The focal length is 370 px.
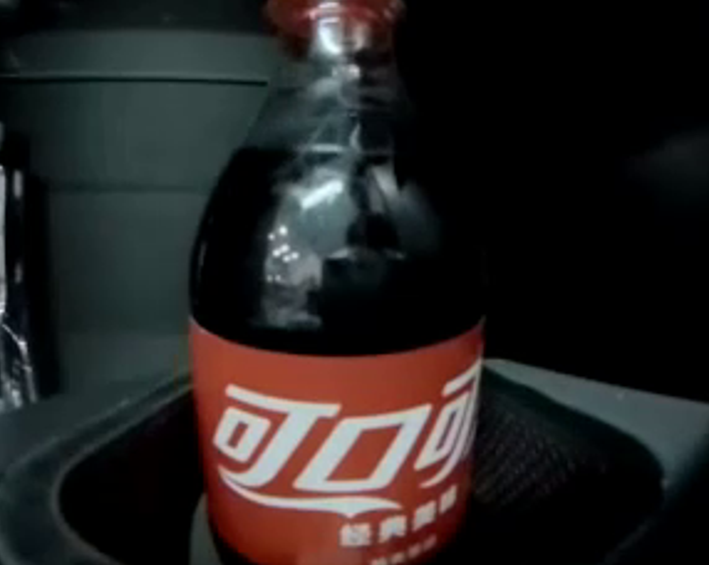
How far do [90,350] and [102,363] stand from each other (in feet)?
0.04

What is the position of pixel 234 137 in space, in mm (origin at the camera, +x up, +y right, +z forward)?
(100, -85, 239)

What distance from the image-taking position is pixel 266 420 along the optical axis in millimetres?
65

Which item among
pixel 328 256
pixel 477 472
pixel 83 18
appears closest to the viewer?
pixel 328 256

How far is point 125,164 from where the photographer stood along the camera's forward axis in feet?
0.73

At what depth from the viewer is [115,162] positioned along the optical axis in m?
0.22

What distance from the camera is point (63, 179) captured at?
208 millimetres

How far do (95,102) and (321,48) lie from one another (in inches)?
9.25

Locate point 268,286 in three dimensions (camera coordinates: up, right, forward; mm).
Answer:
(-1, -14, 62)

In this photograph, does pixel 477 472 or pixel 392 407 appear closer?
pixel 392 407

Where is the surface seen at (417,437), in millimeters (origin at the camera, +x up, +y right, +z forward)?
(-28, 11, 68)

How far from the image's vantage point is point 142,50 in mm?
207

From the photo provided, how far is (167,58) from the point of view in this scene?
21.4cm

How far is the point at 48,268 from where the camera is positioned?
21.6cm

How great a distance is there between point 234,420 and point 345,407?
22 mm

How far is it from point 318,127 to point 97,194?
0.758 feet

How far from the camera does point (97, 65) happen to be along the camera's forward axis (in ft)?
0.66

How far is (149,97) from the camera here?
21.7 cm

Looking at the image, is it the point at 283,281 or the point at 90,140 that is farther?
the point at 90,140

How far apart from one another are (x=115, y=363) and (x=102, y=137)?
0.525 feet

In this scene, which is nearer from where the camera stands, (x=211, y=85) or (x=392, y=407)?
(x=392, y=407)

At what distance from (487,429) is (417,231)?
0.05 m

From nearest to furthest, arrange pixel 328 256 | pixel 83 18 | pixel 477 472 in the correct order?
pixel 328 256 < pixel 477 472 < pixel 83 18
